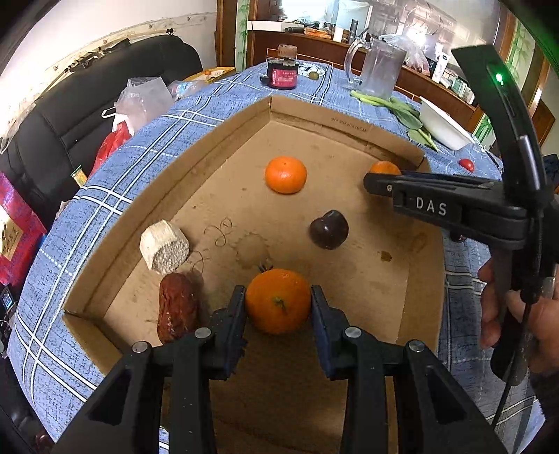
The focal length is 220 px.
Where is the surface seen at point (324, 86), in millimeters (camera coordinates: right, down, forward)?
(97, -316, 371)

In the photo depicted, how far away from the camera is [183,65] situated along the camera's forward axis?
31.63 inches

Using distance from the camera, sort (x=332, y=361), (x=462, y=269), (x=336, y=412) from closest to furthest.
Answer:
(x=332, y=361) → (x=336, y=412) → (x=462, y=269)

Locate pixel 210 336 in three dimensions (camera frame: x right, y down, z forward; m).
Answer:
(-0.026, 0.039, 0.073)

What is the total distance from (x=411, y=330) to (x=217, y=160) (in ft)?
0.697

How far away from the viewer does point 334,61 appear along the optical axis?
719 millimetres

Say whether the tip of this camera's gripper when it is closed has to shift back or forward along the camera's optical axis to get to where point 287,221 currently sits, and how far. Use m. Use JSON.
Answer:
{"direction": "forward", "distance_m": 0.033}

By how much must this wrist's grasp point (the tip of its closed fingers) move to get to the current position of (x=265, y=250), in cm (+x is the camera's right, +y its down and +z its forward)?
(-0.9, -2.4, 1.7)

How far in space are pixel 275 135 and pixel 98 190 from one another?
0.205 meters

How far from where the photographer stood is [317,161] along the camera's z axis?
8.28 inches

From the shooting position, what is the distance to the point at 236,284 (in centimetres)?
13.3

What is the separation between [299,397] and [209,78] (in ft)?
3.821

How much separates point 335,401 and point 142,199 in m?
0.181

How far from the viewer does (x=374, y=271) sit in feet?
0.485

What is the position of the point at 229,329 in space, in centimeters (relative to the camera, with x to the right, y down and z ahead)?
(-2.0, 3.7, 7.8)

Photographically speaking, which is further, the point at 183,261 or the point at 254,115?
the point at 254,115

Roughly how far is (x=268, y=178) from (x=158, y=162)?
0.408ft

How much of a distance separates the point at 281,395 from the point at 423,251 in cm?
14.8

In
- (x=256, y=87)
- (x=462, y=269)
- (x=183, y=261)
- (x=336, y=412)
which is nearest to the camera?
(x=336, y=412)

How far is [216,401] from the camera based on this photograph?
9.2 centimetres

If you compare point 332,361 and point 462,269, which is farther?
point 462,269

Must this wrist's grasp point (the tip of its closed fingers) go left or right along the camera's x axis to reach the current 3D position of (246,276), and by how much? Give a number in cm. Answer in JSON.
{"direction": "left", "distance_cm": 2.1}

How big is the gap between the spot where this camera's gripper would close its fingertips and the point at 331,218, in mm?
60

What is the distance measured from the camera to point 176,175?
14.9 centimetres

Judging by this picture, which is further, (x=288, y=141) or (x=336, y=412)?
(x=288, y=141)

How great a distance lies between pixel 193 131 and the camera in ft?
0.742

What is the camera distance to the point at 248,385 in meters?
0.100
